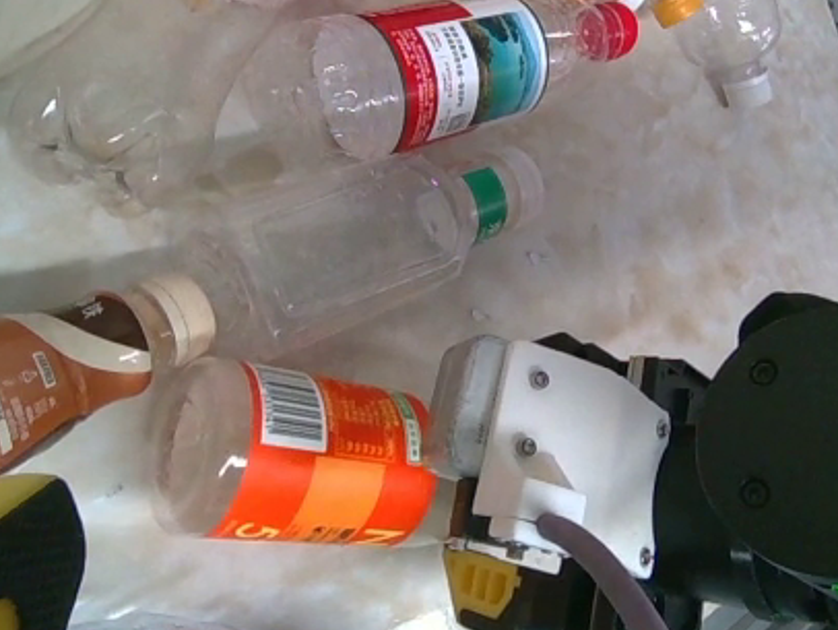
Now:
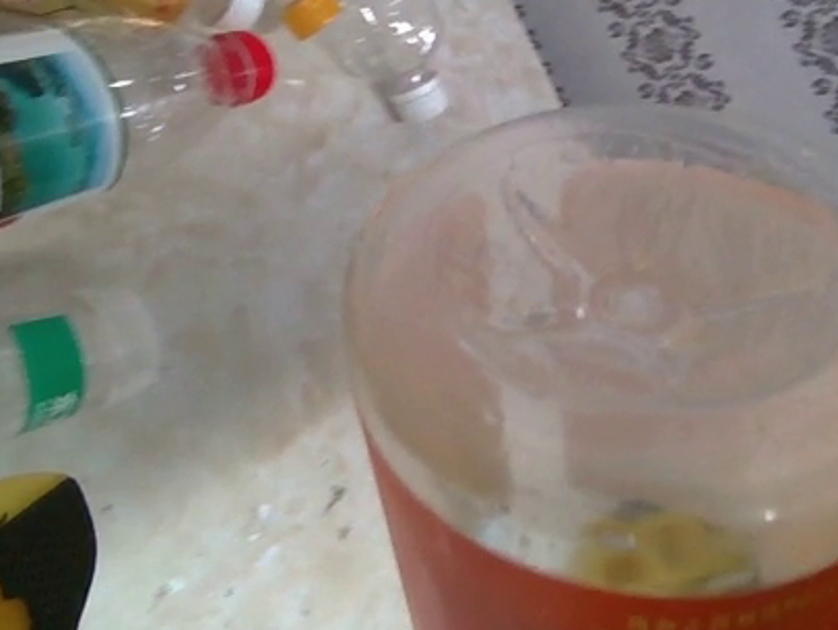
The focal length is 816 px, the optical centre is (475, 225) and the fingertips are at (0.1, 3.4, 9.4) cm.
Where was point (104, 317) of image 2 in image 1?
[514, 169]
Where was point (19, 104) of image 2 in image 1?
[494, 46]
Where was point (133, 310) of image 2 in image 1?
[531, 169]
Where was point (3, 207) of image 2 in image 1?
[474, 117]
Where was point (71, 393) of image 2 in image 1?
[500, 219]
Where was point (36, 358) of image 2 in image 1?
[478, 192]
